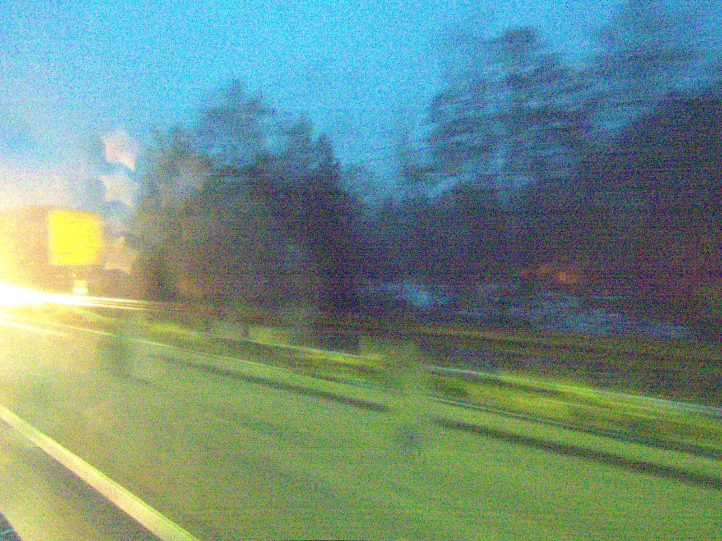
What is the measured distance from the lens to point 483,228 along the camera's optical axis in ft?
99.8

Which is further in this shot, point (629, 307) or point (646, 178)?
point (629, 307)

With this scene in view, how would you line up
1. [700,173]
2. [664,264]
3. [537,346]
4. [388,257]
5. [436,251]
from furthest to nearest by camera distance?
1. [388,257]
2. [436,251]
3. [664,264]
4. [700,173]
5. [537,346]

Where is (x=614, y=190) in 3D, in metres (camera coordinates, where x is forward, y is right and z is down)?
(25.95, 13.92, -4.30)

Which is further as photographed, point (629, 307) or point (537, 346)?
point (629, 307)

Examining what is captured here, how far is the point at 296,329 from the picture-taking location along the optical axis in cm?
767

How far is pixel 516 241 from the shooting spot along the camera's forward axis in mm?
37349

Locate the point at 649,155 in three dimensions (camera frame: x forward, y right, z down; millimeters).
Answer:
(24540, 14886, -5785)

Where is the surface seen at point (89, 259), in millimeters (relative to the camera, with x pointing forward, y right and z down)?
(17093, -10790, -407)

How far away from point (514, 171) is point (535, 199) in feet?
25.3

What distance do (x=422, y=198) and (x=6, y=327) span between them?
1210 inches

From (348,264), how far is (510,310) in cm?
3574

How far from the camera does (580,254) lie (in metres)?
24.9

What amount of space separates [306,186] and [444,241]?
41.4ft

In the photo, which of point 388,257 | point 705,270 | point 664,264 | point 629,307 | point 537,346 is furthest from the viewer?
point 388,257

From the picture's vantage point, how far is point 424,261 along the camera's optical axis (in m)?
32.3

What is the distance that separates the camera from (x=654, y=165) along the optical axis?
894 inches

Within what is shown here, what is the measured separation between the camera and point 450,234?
34.0 metres

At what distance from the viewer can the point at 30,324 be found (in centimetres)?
1321

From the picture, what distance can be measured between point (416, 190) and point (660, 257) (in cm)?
1779

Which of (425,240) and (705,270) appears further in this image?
(425,240)

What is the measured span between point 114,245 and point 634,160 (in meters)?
24.8

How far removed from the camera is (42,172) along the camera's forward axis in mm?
15649
